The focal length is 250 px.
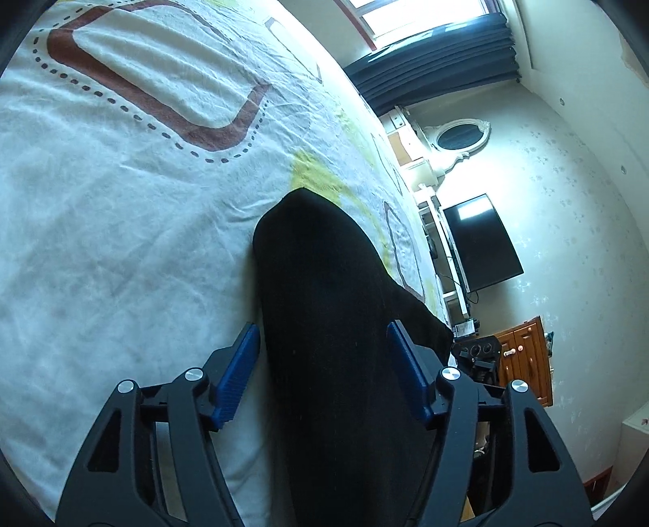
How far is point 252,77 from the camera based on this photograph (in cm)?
21.8

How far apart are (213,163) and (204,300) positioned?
0.287ft

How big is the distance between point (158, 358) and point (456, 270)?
2.078m

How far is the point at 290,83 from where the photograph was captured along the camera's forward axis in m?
0.320

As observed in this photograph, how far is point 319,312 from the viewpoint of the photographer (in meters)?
0.126

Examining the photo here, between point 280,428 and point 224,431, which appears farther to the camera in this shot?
point 280,428

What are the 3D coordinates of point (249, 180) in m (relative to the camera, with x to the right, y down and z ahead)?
(-0.053, -0.058, 0.165)

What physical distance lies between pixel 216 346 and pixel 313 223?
0.281 ft

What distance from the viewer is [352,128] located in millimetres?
573

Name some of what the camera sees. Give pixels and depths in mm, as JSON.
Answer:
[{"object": "wooden cabinet", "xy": [523, 356], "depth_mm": 1172}, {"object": "white patterned bedsheet", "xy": [121, 243], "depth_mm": 78}, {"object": "dark TV screen", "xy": [478, 243], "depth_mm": 1796}, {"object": "black pants", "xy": [321, 275], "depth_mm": 136}]

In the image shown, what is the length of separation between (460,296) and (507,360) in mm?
620

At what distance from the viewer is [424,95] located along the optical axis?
8.461 feet

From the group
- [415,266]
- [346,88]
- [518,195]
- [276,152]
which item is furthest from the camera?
[518,195]

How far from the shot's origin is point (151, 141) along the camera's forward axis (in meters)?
0.101

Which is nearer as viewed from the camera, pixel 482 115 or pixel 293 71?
pixel 293 71

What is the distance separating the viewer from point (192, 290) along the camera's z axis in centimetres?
10.3

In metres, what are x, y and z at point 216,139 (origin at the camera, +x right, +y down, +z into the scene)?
(-0.075, -0.086, 0.148)

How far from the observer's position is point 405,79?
7.774 ft
